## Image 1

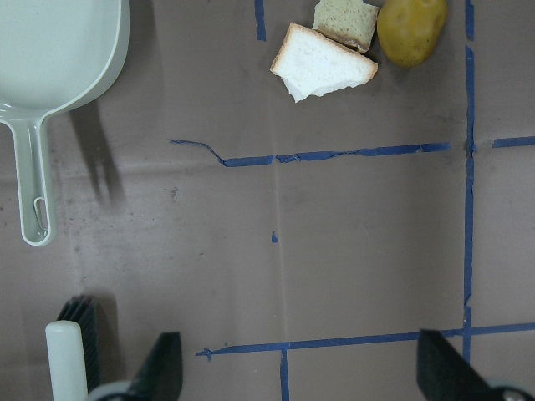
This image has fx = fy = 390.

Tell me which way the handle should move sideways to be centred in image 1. right
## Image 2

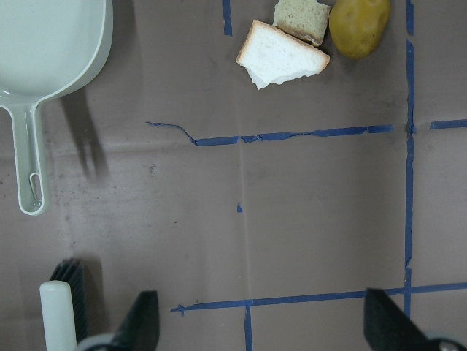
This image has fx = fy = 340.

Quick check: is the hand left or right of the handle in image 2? right
